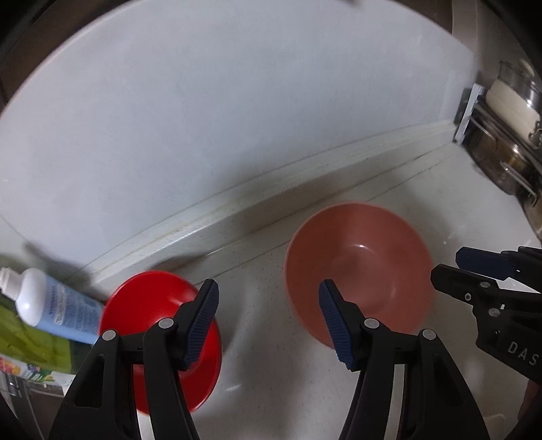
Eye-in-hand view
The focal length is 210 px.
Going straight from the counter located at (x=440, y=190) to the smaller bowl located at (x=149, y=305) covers 0.412 meters.
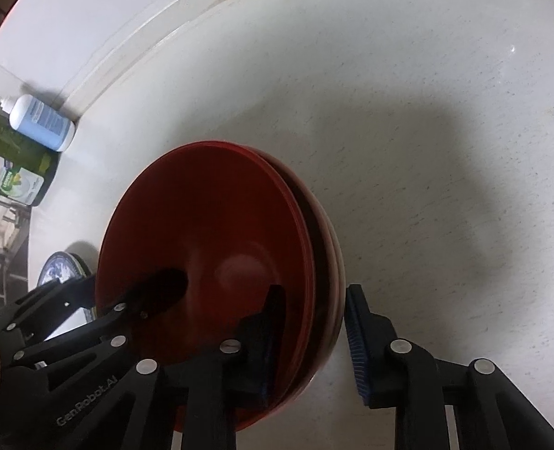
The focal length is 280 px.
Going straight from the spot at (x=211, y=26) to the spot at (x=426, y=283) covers 0.367 meters.
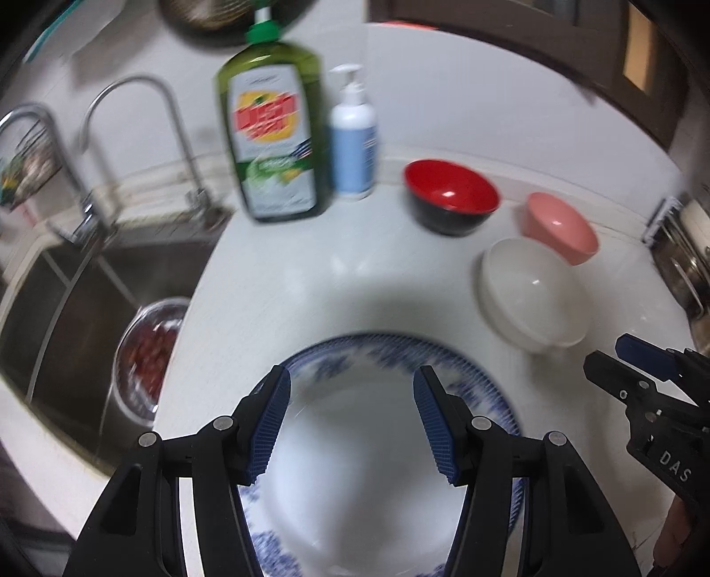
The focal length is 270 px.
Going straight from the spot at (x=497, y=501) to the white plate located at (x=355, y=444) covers 0.152 meters.
